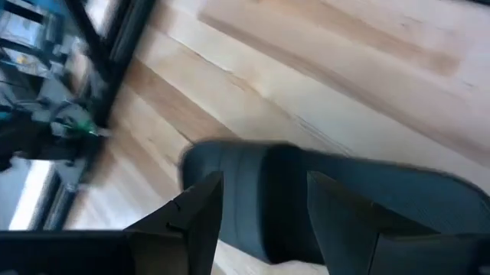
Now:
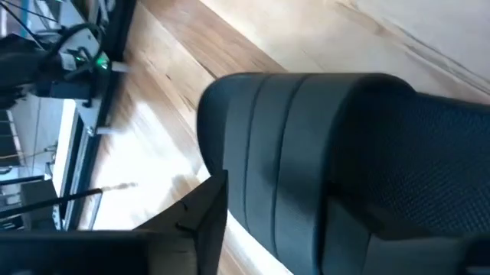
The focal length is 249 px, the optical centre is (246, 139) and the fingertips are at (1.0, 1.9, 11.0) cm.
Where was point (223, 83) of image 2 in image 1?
[200, 147]
